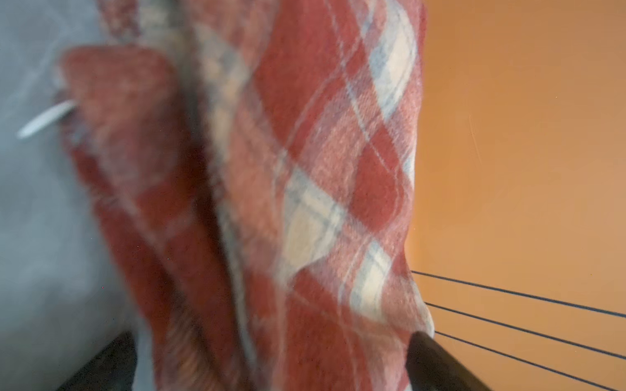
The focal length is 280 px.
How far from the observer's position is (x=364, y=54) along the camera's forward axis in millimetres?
112

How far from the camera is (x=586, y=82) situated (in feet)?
0.715

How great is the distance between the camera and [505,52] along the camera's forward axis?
0.233 meters

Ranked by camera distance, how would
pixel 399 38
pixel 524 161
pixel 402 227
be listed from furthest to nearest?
pixel 524 161 → pixel 402 227 → pixel 399 38

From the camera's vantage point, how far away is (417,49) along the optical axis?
0.507ft

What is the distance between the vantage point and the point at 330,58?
0.317ft

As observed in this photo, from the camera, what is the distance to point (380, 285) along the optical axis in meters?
0.186

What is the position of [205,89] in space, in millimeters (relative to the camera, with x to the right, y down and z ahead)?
(-22, -20, 54)

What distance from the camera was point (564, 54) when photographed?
218 mm

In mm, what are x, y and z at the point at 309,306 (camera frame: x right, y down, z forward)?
(-3, 46, 124)

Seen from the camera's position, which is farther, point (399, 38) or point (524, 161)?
point (524, 161)

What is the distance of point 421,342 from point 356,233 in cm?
6.1

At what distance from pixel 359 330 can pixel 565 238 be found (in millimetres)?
209

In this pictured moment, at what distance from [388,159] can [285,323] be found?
100mm

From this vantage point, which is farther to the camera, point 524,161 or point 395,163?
point 524,161

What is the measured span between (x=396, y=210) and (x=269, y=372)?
127 millimetres

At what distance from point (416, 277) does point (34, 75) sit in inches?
14.18

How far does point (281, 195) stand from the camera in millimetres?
102

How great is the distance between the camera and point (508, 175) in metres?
0.261

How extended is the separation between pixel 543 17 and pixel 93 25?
0.274 meters

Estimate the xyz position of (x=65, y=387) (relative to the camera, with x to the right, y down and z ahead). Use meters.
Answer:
(-0.061, 0.044, 0.061)

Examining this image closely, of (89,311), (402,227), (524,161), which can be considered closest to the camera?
(89,311)

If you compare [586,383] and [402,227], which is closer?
[402,227]
